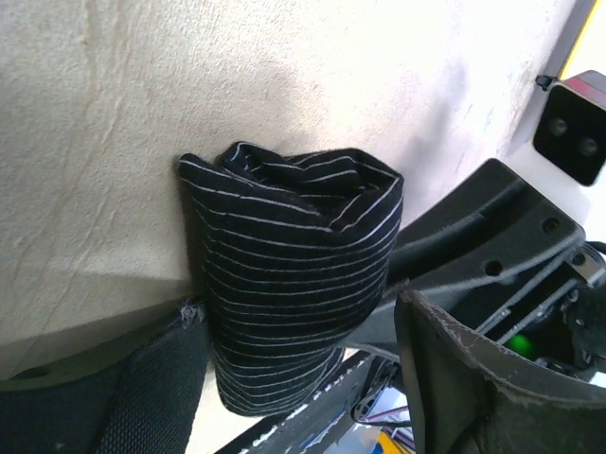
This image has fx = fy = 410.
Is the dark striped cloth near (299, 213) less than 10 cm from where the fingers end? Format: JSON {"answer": true}
